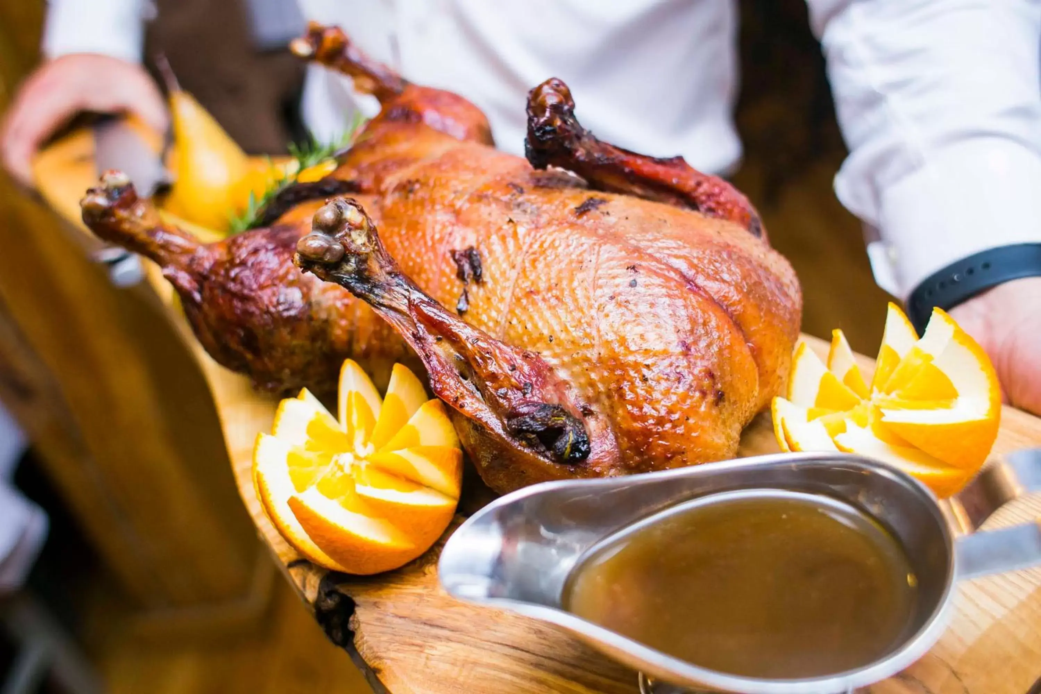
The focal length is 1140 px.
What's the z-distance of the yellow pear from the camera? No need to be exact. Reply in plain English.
The camera depth at the yellow pear is 62 centimetres.

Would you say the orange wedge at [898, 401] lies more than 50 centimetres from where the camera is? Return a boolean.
false

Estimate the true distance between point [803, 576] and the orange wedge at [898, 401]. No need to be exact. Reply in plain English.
Straight-line distance, point [803, 576] to the orange wedge at [898, 401]: 8 centimetres.

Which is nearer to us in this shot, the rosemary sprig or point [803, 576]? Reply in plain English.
Of the rosemary sprig and point [803, 576], the shallower in depth is point [803, 576].

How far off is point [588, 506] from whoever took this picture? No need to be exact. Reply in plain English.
Along the camera's viewing axis, point [588, 506] is 37 centimetres out.

